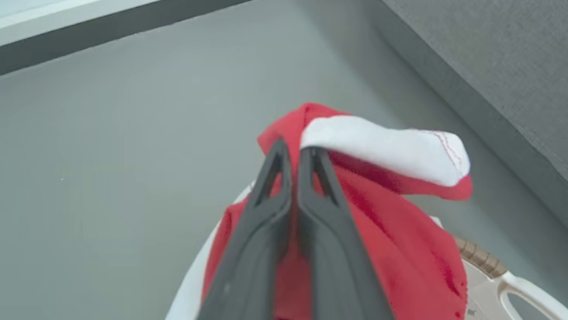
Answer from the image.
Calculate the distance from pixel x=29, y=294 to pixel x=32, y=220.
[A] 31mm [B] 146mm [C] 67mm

[C]

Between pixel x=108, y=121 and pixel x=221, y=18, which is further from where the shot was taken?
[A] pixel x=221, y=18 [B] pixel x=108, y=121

[A]

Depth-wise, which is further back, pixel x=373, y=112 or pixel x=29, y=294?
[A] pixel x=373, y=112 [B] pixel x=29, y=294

[A]

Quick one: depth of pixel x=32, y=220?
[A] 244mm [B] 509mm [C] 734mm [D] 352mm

[D]

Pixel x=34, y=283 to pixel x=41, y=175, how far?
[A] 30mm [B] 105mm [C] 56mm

[B]

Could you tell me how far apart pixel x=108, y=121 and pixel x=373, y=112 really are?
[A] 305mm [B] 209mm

[A]

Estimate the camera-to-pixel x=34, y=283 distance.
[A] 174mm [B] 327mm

[B]

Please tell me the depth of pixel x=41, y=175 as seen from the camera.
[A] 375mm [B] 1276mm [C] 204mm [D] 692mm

[A]

